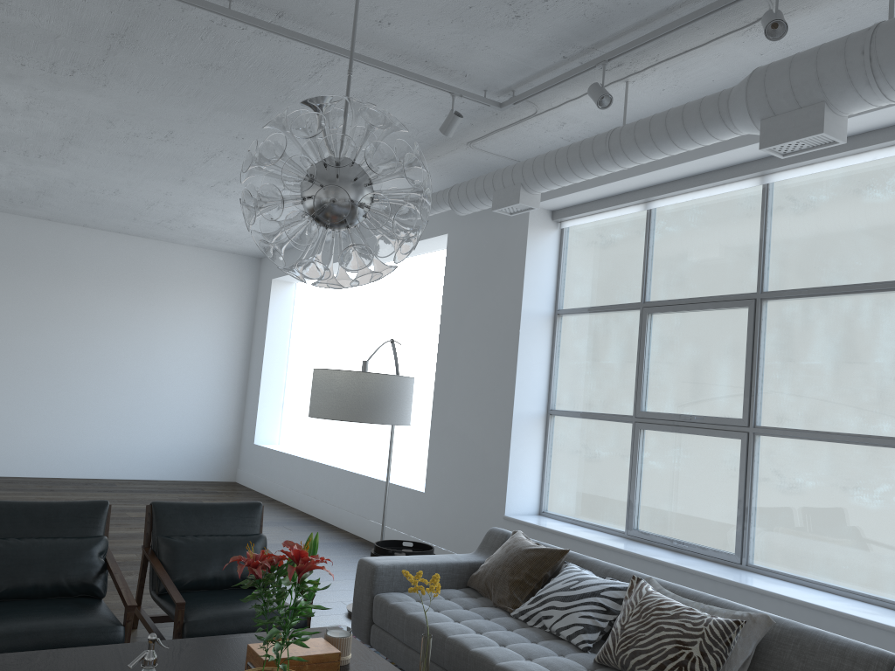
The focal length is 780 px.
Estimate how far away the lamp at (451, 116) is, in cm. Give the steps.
Endpoints: (455, 95), (441, 134)
Actual span: about 23.6 cm
Span in pixels = sqrt((455 - 441)^2 + (134 - 95)^2) = 41 px
Depth = focal length * actual span / span in pixels = 780 * 23.6 / 41 = 449.0 cm
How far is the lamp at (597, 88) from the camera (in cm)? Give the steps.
Endpoints: (602, 63), (611, 104)
Actual span: about 21.1 cm
Span in pixels = sqrt((611 - 602)^2 + (104 - 63)^2) = 42 px
Depth = focal length * actual span / span in pixels = 780 * 21.1 / 42 = 391.9 cm
